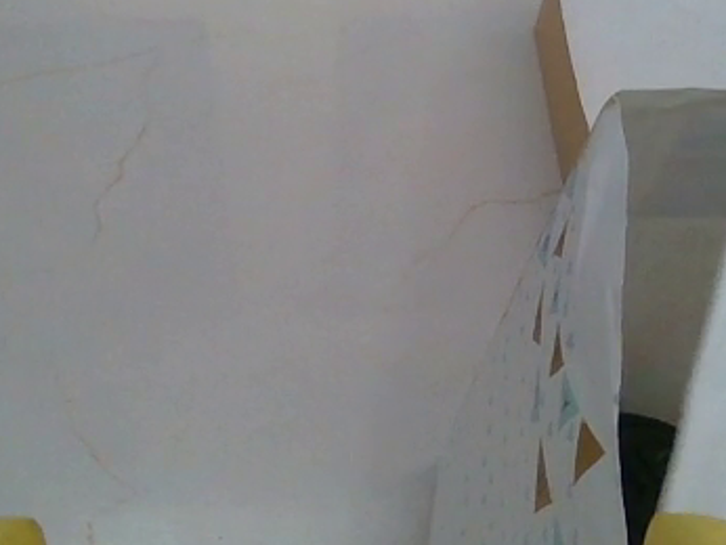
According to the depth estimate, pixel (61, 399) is 42 centimetres from the camera.
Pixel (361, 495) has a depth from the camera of 40 centimetres.
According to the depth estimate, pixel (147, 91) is 53 centimetres from the camera.
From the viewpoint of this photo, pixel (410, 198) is 50 centimetres away.
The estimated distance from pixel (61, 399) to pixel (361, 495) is 16 centimetres.
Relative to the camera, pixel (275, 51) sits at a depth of 55 centimetres.
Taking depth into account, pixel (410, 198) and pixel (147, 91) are 19 centimetres apart.
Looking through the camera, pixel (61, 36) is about 55 centimetres away.
